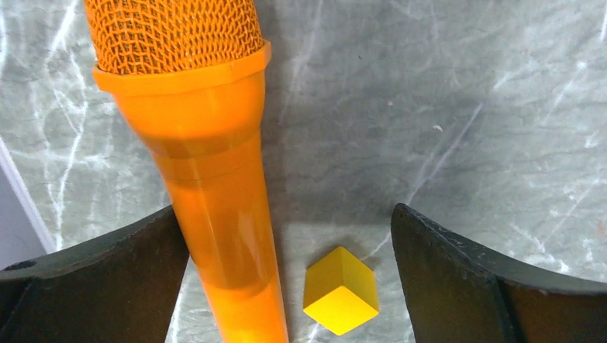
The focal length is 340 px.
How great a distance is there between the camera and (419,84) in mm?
124

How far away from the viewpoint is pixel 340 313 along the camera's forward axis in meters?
0.151

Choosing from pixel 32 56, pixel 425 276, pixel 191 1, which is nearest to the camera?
pixel 191 1

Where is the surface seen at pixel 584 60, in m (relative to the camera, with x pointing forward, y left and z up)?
(0.116, -0.100, 0.039)

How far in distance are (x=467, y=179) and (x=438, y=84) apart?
0.045m

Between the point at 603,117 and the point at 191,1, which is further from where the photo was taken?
the point at 603,117

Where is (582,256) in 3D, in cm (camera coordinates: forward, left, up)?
(15.9, -13.5, -4.1)

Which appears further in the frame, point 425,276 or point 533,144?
point 533,144

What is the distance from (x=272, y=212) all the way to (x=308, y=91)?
6.0 centimetres

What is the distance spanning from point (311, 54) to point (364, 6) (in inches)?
0.95

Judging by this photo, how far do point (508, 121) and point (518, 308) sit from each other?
91 millimetres

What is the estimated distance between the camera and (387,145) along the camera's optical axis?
137mm

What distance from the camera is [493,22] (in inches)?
4.43

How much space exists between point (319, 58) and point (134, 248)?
0.087 m

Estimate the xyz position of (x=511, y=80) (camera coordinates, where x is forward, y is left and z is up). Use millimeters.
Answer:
(121, -77, 34)

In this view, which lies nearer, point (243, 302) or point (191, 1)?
point (191, 1)

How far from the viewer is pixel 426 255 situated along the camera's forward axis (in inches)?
4.12

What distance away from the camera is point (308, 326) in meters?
0.196

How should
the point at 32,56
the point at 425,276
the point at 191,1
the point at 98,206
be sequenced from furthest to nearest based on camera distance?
1. the point at 98,206
2. the point at 32,56
3. the point at 425,276
4. the point at 191,1

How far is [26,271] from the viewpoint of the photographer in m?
0.071

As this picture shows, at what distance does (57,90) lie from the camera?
13.5 centimetres

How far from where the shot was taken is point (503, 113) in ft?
0.418

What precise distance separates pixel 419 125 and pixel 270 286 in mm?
89
